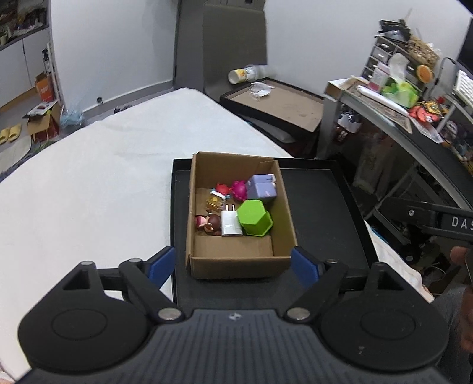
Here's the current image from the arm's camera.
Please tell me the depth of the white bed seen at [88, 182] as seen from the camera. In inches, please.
16.8 in
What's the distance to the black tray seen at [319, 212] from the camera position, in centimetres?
47.4 cm
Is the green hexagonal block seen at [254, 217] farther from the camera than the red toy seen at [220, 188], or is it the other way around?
the red toy
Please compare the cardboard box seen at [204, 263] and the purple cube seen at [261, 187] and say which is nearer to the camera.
the cardboard box
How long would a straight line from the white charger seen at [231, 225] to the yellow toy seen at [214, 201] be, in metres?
0.057 m
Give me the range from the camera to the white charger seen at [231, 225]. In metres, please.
0.387 m
